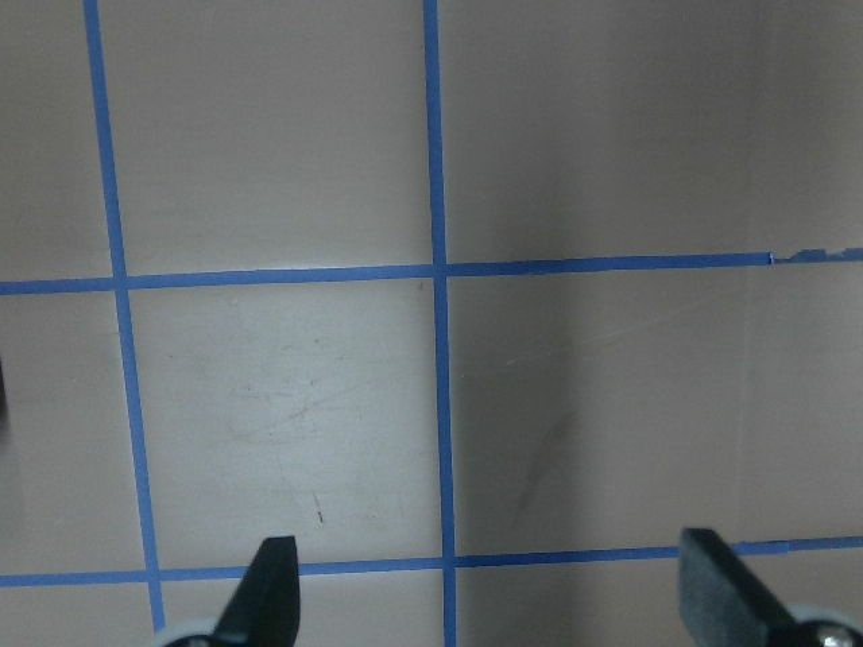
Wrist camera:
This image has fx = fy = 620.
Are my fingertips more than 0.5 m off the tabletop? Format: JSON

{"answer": false}

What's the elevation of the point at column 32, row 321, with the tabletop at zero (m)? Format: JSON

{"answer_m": 0.000}

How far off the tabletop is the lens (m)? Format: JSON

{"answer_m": 0.469}

